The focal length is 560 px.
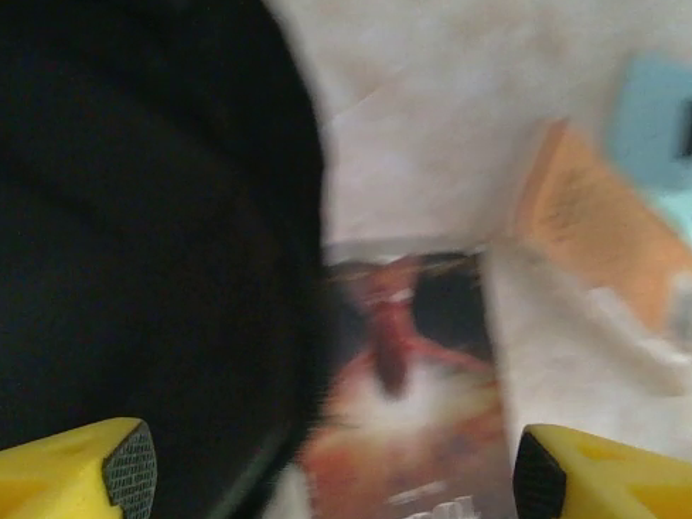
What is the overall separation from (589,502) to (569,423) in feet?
1.03

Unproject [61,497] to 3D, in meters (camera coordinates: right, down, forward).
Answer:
(-0.034, 0.029, 0.066)

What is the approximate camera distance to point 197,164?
25.3 centimetres

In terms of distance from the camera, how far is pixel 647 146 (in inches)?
15.61

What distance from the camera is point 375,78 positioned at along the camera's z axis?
327 millimetres

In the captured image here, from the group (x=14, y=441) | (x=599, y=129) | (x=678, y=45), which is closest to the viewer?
(x=14, y=441)

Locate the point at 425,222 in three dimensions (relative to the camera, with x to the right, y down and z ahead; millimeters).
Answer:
(46, -22, 328)

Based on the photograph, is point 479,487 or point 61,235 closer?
point 61,235

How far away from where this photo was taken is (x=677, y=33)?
1.526 ft

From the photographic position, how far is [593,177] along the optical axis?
36.5cm

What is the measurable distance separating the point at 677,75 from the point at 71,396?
45.0cm

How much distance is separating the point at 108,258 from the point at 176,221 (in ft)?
0.11

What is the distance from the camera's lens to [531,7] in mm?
393

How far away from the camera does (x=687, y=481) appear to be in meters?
0.07

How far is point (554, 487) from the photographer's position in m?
0.08

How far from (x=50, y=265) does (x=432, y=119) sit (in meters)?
0.23

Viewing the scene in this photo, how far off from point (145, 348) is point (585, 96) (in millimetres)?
345

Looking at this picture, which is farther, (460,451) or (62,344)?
(460,451)

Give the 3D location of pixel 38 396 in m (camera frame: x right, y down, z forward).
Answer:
(-0.125, 0.056, 0.223)

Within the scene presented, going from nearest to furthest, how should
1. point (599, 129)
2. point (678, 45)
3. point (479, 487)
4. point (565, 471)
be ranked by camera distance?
point (565, 471) < point (479, 487) < point (599, 129) < point (678, 45)

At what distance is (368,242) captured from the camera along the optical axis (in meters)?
0.31

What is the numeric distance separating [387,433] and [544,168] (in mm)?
185

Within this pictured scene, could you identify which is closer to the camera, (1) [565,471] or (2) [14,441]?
(1) [565,471]
